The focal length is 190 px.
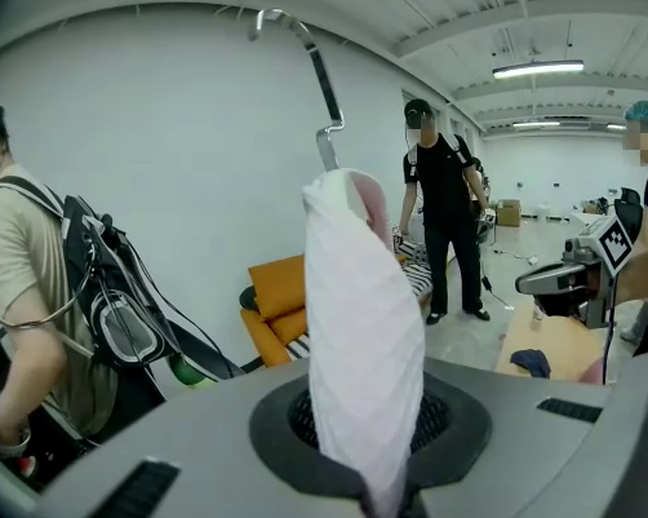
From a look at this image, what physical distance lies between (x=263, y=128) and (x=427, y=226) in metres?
1.379

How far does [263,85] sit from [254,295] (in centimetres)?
147.7

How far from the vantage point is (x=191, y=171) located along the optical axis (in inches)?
40.56

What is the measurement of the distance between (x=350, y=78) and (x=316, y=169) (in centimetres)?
105.5

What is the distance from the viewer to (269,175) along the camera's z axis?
1.297 meters

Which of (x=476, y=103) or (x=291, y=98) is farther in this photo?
(x=476, y=103)

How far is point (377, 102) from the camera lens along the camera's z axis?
1684 mm

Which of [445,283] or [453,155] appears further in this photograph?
[445,283]

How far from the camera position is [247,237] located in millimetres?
1288

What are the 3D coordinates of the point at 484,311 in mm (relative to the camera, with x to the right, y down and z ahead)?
(1330, 464, 1272)

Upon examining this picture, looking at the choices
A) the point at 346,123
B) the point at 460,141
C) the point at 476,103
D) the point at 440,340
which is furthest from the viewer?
the point at 476,103

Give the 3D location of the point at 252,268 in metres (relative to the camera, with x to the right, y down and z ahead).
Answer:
(-0.479, 0.060, 1.297)

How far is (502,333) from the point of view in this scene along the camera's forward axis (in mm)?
1072

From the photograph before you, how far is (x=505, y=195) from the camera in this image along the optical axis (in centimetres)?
399.0

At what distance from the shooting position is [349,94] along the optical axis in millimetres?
1487

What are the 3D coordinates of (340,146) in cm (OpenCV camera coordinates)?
(11.6, -98.1, 155.7)

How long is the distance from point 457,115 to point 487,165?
7.675 ft

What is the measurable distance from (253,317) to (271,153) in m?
1.098

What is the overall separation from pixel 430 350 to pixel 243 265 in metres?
1.439

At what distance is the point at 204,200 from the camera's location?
110.6cm

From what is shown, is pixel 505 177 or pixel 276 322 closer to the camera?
pixel 276 322

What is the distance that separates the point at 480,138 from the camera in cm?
392.1

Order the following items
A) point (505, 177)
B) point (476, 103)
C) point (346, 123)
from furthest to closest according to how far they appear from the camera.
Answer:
1. point (505, 177)
2. point (476, 103)
3. point (346, 123)
